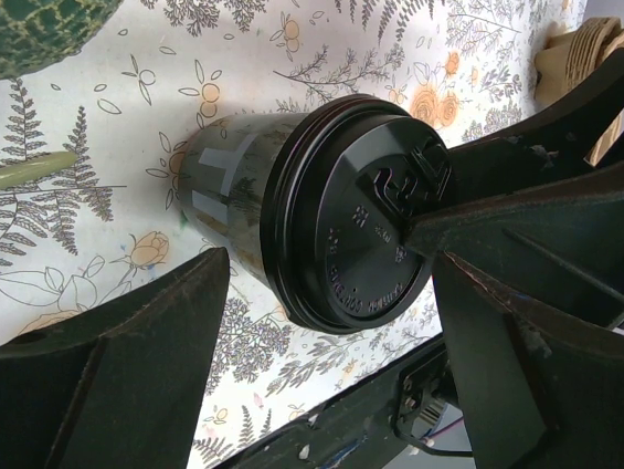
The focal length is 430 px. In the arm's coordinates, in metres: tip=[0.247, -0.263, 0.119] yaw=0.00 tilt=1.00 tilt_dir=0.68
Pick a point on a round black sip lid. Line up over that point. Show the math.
Round black sip lid: at (361, 167)
Spot straight below the gripper: (330, 259)
Offset right in the picture ≈ 0.009 m
Offset up in the picture ≈ 0.032 m
Picture right, in the arm's axes = (cos(yaw), sin(yaw)) = (cos(0.00), sin(0.00)) = (1.000, 0.000)
Picture up, in the arm's axes = (-sin(yaw), cos(yaw)) = (0.000, 1.000)
Move = offset right × picture right + offset up × picture up = 0.009 × (1.000, 0.000) + 0.032 × (0.000, 1.000) = (0.009, 0.032) m
New position = tip + move = (0.247, -0.263) + (0.009, 0.032) = (0.256, -0.231) m
Distance to move = √(0.009² + 0.032²) = 0.033 m
Lined up before the move (within 0.02 m)? 0.033 ≥ 0.02, so no
